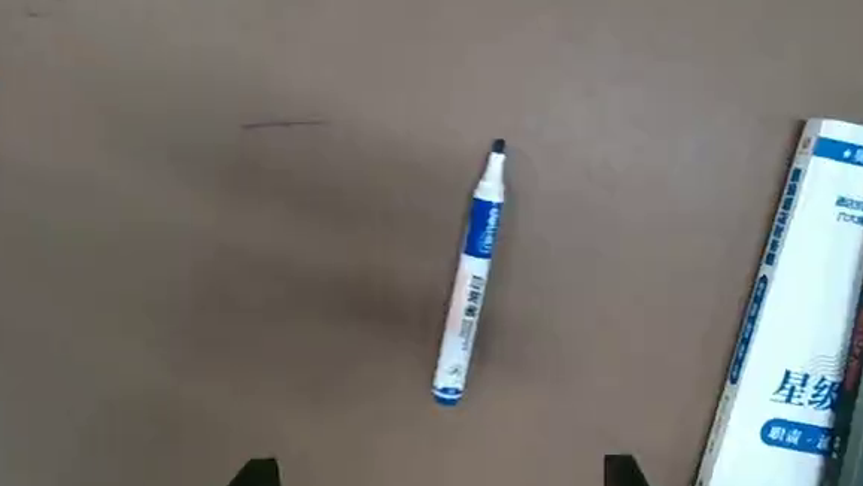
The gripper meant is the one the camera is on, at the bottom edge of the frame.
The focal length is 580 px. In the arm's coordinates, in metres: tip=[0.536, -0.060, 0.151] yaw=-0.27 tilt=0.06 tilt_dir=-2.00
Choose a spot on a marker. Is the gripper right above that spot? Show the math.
Marker: pixel (471, 273)
Spot straight below the gripper: (464, 323)
Error right in the picture: about 0.003 m
Error up in the picture: about 0.026 m
Picture right, in the arm's axes = (cos(yaw), sin(yaw)) = (cos(-0.27), sin(-0.27)) = (0.964, -0.267)
Picture up, in the arm's axes = (-sin(yaw), cos(yaw)) = (0.267, 0.964)
Move = error right * picture right + error up * picture up = 0.003 * (0.964, -0.267) + 0.026 * (0.267, 0.964) = (0.010, 0.024) m
Goal = tip + move = (0.536, -0.060) + (0.010, 0.024) = (0.546, -0.036) m
Length of the move = sqrt(0.010^2 + 0.024^2) = 0.026 m
Lined up (within 0.02 m)? 0.026 >= 0.02, so no
